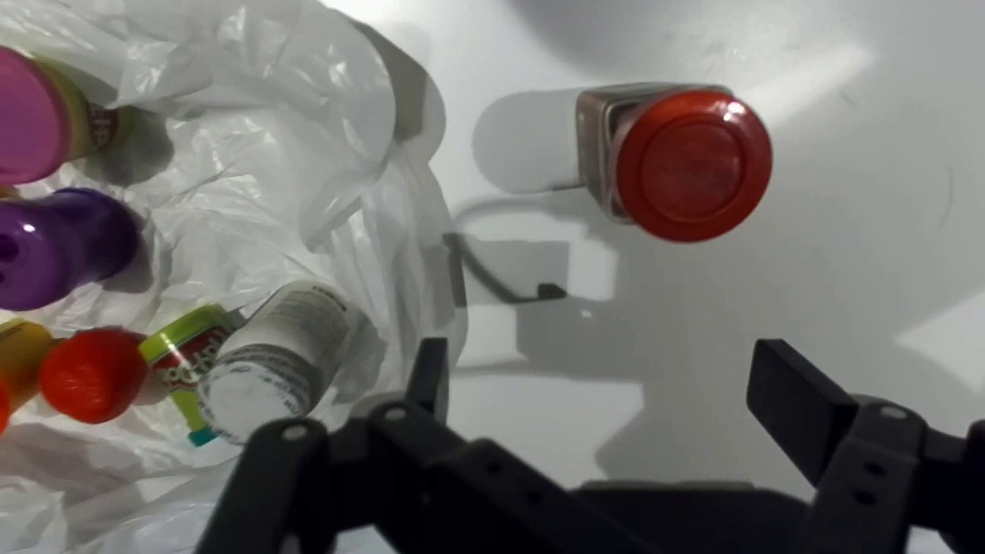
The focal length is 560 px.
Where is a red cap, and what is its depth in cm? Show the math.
Pixel: (696, 151)
Edge pixels: (635, 123), (753, 208)
Apparent size = √((753 − 635)² + (208 − 123)²) = 145 px
Actual size ≈ 4.3 cm
Depth = focal length × actual size / apparent size = 560 × 4.3 / 145 = 16.6 cm
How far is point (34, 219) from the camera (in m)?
0.223
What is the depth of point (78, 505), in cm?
27.2
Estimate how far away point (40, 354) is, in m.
0.284
